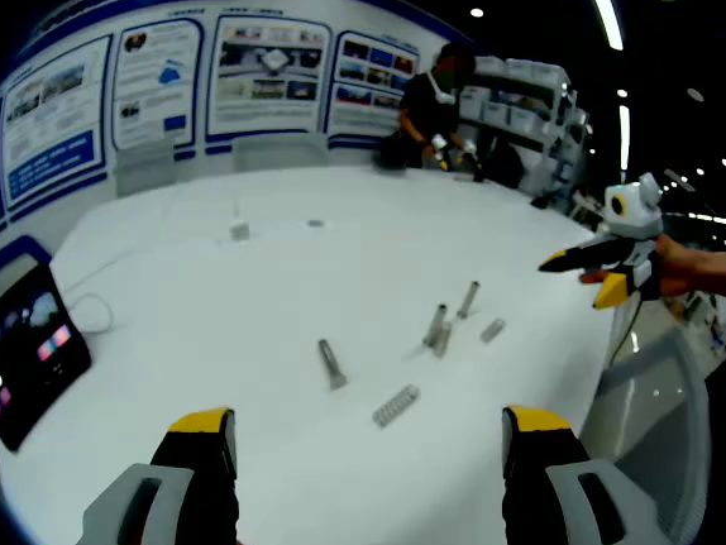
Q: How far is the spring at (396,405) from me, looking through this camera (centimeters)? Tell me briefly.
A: The spring at (396,405) appears at a camera distance of 23.3 centimeters.
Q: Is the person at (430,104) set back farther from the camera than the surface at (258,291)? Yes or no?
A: Yes
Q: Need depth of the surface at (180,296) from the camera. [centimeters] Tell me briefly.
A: From the lens, the surface at (180,296) is about 31.7 centimeters away.
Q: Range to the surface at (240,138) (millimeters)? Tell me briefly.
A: Seen from the camera, the surface at (240,138) lies at a depth of 874 millimeters.
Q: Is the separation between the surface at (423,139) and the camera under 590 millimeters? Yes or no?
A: No
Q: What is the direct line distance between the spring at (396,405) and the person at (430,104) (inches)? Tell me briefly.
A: The distance from the spring at (396,405) to the person at (430,104) is 62.9 inches.
